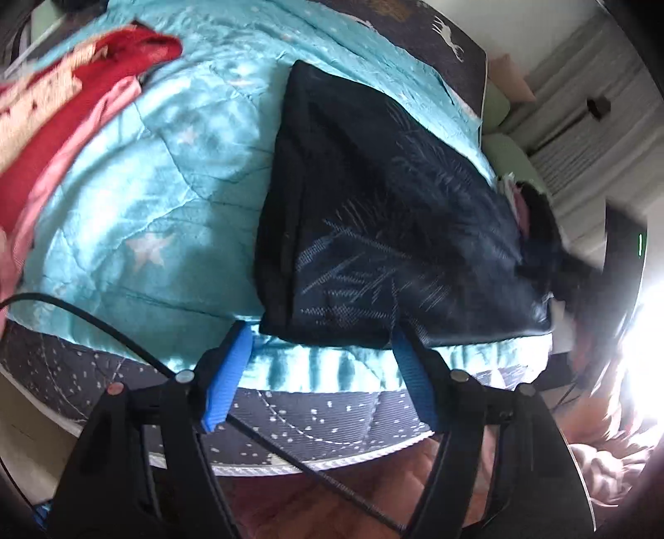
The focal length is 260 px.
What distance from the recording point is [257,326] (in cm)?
12.7

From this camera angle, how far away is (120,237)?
11.0 cm

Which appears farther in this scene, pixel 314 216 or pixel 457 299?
pixel 457 299

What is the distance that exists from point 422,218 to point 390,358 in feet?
0.427

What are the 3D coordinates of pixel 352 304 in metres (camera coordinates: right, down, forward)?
(0.017, 0.023, 0.144)

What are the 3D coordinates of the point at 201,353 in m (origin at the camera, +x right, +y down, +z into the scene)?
(-0.057, 0.042, 0.107)

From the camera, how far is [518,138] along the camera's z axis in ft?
3.741

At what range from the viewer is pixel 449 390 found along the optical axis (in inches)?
2.71

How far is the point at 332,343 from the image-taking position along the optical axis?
5.20 inches

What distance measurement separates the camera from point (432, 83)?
833 millimetres

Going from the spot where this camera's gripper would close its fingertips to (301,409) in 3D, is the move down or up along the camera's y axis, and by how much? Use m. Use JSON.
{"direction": "down", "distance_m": 0.043}

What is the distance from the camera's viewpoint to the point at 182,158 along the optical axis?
0.151 m

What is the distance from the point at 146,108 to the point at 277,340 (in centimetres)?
23.9

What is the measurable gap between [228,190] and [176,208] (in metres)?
0.036

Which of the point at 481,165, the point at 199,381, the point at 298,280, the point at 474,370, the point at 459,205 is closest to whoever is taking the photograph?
the point at 199,381

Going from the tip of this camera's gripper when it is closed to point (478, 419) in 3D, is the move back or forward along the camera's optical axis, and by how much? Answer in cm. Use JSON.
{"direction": "back", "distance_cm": 7.8}

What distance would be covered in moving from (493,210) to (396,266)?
0.973 ft

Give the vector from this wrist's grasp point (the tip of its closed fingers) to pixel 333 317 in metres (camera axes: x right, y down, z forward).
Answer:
(0.006, -0.007, 0.004)

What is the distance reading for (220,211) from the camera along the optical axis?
145 mm

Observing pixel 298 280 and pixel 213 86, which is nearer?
pixel 298 280

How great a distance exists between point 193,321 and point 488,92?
1751mm

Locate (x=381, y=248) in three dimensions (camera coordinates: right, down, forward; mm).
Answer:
(41, -12, 173)

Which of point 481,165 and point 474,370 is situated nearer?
point 474,370

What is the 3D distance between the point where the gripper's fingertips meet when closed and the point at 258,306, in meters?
0.036

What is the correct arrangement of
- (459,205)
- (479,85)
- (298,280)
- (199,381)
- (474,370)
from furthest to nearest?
(479,85)
(459,205)
(474,370)
(298,280)
(199,381)

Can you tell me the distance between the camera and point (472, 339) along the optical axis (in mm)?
192

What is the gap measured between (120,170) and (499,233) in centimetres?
44.4
